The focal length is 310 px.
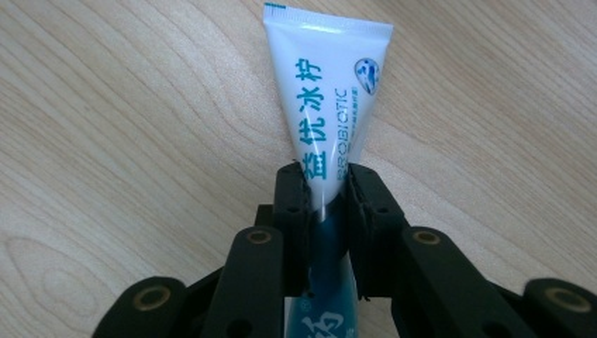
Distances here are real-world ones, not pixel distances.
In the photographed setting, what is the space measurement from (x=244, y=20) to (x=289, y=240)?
0.302 feet

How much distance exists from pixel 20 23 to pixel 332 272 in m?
0.15

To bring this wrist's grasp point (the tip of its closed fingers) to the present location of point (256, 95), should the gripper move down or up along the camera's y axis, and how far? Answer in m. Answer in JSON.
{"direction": "up", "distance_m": 0.038}

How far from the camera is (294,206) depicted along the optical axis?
0.08 m

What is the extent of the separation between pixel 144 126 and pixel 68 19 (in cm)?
5.3

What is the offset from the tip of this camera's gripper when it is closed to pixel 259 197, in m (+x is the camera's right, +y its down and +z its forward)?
(-0.024, 0.003, 0.008)

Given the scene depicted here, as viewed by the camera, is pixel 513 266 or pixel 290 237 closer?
pixel 290 237

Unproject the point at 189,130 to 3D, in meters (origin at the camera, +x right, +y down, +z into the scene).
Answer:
(-0.043, -0.016, 0.121)

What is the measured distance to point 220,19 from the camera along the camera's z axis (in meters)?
0.12

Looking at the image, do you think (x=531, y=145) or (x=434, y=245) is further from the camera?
(x=531, y=145)

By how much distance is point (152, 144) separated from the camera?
12.1 centimetres

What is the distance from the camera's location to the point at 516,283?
120 mm

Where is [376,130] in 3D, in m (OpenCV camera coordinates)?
(0.032, -0.016, 0.121)

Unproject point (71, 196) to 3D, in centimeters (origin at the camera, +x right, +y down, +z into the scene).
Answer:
(-9.0, 1.1, 12.0)

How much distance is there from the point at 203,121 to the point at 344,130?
0.06 meters

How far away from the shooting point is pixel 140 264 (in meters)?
0.12

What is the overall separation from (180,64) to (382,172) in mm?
91

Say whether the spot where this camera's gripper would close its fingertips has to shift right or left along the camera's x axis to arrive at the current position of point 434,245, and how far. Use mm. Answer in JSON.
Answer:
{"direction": "right", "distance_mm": 22}

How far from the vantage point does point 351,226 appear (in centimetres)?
8.8

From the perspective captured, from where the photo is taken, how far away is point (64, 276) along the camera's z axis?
119 millimetres

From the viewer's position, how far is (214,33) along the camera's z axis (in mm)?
122

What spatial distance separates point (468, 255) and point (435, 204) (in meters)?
0.02

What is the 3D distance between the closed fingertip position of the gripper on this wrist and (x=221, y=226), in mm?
42

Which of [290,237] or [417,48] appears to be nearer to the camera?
[290,237]

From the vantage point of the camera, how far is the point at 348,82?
8.8 centimetres
